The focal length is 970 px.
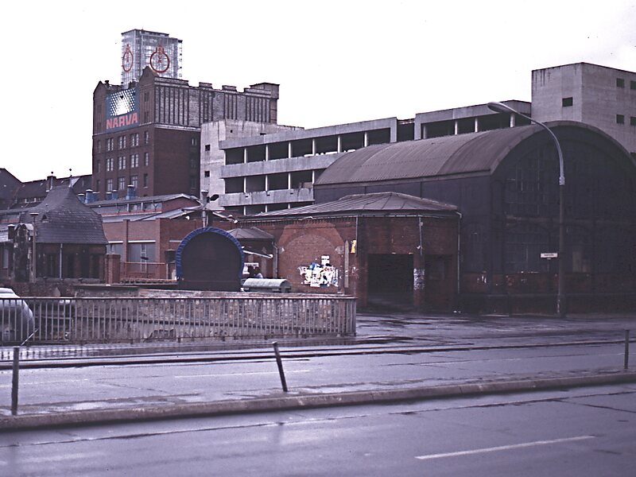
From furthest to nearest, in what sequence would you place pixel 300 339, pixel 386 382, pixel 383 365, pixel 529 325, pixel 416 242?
pixel 416 242 > pixel 529 325 > pixel 300 339 > pixel 383 365 > pixel 386 382

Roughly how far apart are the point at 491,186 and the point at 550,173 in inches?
167

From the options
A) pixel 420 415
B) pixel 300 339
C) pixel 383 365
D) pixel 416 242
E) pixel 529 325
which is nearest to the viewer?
pixel 420 415

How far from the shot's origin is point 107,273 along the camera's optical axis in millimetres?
64625

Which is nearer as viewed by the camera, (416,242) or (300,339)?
(300,339)

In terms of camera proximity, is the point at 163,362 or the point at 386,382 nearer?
the point at 386,382

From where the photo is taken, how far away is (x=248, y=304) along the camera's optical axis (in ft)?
90.2

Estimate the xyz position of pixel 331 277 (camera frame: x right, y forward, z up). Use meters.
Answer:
(0.72, 50.19, -2.00)

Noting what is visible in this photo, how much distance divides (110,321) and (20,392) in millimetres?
10117

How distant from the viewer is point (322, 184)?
6338 centimetres

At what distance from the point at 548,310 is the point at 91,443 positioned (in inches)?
1661

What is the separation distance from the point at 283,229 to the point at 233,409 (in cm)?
4116

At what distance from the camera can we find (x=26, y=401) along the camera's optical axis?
1377 cm

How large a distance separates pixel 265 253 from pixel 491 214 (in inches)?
538

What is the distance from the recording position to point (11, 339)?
966 inches

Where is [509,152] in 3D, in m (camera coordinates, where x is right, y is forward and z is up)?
(9.69, 48.94, 4.37)

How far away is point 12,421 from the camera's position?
1164 cm

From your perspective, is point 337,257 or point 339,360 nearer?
point 339,360

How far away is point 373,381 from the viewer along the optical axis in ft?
56.1

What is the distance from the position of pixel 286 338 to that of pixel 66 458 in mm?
18517

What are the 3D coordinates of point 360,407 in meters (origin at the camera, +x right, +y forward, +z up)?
(0.62, 14.13, -2.47)

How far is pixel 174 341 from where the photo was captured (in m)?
26.6

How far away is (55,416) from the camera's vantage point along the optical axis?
1199 cm
